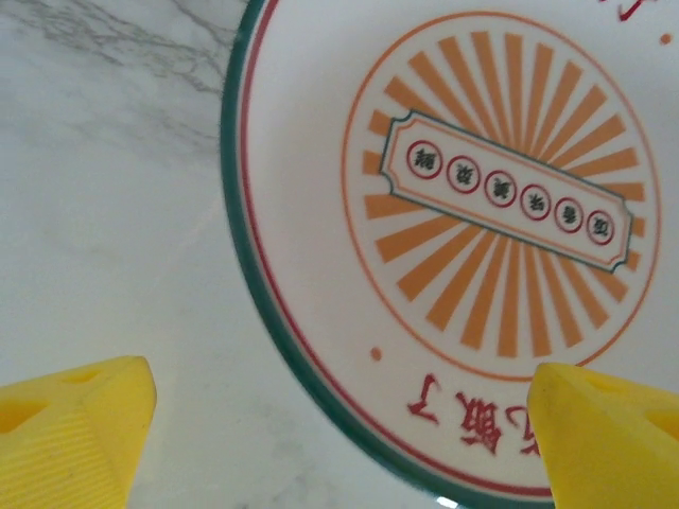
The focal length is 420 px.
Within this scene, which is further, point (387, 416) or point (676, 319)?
point (676, 319)

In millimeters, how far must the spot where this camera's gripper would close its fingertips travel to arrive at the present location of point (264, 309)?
25

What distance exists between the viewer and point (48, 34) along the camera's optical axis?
117mm

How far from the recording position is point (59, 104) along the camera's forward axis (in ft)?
0.381

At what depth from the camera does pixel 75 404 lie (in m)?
0.070

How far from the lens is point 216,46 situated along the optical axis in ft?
0.425

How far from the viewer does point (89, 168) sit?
0.117 metres

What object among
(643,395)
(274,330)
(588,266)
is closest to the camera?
(643,395)

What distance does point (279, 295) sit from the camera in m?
0.103

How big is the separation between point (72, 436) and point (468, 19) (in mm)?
164

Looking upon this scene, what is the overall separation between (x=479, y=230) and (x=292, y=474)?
97mm

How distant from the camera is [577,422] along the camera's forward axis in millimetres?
78

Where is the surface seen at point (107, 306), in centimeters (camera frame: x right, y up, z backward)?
(-6.4, -1.5, -11.4)

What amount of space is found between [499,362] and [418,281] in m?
0.037

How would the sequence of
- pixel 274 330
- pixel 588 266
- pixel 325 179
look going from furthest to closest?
pixel 588 266, pixel 325 179, pixel 274 330

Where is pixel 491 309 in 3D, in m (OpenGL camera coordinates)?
(0.050, -0.018, -0.135)

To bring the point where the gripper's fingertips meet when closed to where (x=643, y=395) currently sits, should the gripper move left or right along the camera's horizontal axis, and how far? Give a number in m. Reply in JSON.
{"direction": "right", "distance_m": 0.055}

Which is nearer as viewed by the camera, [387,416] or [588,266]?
[387,416]

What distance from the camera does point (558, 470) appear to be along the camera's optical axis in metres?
0.084

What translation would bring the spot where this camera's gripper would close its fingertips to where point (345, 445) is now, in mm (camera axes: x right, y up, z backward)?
(1, -30, -33)

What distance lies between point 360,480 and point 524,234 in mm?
98

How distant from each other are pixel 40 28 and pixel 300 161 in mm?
83

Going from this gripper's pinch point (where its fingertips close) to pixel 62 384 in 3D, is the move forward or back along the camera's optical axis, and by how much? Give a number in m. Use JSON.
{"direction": "back", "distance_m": 0.018}

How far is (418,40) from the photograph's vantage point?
0.457 feet

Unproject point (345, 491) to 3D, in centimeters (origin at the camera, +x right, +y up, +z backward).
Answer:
(0.2, -7.3, -12.6)

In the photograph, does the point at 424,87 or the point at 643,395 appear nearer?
the point at 643,395

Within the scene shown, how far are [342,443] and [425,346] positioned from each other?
0.040m
